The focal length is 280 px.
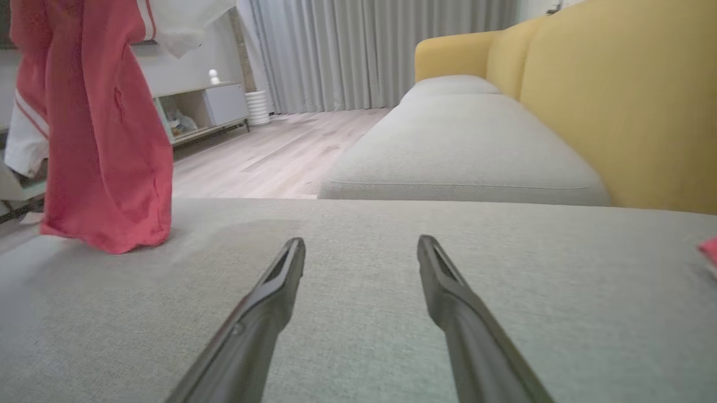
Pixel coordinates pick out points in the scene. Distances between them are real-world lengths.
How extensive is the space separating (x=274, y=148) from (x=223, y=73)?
1.46 m

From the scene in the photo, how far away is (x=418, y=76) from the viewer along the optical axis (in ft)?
8.86

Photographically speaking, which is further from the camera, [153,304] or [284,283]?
[153,304]

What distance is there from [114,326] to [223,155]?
231.0 centimetres

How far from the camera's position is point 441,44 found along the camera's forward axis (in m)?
2.48

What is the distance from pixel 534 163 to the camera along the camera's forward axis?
528 mm

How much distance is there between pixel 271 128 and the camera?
9.957 feet

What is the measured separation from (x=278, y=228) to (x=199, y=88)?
101.76 inches

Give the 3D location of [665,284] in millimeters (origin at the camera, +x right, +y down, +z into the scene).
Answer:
(236, 63, 200)

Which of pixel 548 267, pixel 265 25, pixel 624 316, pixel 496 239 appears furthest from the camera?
pixel 265 25

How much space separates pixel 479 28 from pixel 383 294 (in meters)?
3.61

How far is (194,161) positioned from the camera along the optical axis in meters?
2.21

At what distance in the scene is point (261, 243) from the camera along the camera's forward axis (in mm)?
303

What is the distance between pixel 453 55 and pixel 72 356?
111.37 inches

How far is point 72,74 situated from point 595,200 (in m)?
0.73

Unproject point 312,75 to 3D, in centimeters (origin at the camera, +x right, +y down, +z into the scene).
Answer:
(-59.2, -159.6, 367.4)

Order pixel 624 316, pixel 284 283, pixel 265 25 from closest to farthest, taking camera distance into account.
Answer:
pixel 284 283
pixel 624 316
pixel 265 25

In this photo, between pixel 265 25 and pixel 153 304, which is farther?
pixel 265 25

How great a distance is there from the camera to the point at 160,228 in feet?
1.08

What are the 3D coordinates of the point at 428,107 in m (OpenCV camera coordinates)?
(0.265, -0.356, 1.090)

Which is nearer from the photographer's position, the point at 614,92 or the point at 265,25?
the point at 614,92

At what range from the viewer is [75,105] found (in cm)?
28.1

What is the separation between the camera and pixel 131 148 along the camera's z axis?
31.4cm
